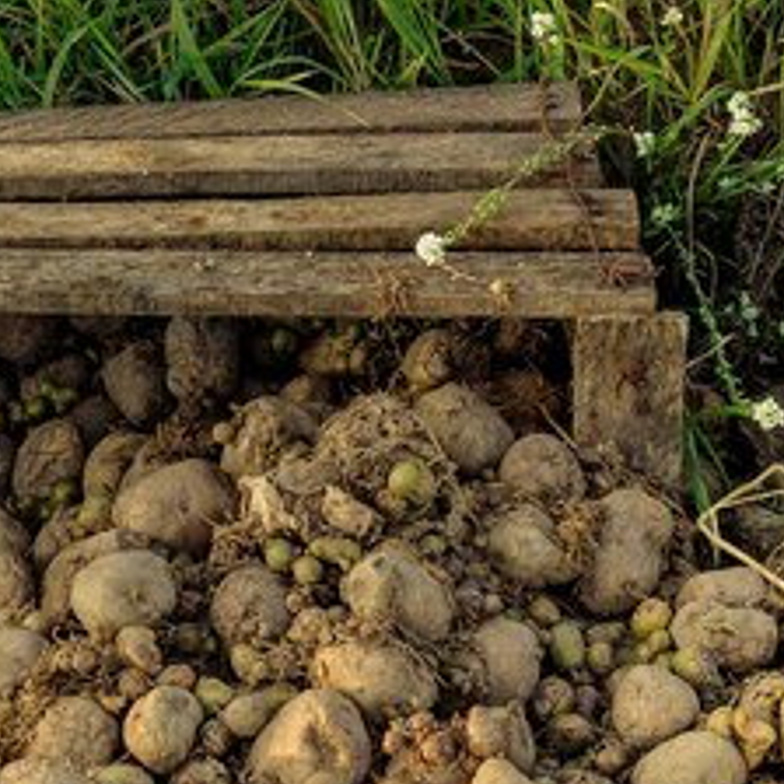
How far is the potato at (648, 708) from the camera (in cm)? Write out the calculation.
Endpoints: (608, 706), (700, 706)
True size ≈ 9.8 cm
Size in pixels = 700 - 608 = 92 px
Focal length ≈ 2610 px
Distance from the camera = focal length * true size / size in pixels = 2610 * 9.8 / 92 = 278.0 cm
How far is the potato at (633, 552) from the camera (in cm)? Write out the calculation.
Endpoints: (639, 486), (609, 618)
True size ≈ 15.1 cm
Size in pixels = sqrt((639 - 609)^2 + (618 - 486)^2) = 135 px
Distance from the camera = focal length * true size / size in pixels = 2610 * 15.1 / 135 = 291.9 cm
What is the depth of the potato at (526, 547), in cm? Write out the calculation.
Endpoints: (485, 545), (574, 545)
True size ≈ 9.8 cm
Size in pixels = 574 - 485 = 89 px
Distance from the camera = focal length * true size / size in pixels = 2610 * 9.8 / 89 = 287.4 cm
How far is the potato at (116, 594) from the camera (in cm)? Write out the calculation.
Endpoints: (70, 594), (177, 594)
True size ≈ 11.7 cm
Size in pixels = 177 - 70 = 107 px
Distance from the camera = focal length * true size / size in pixels = 2610 * 11.7 / 107 = 285.4 cm
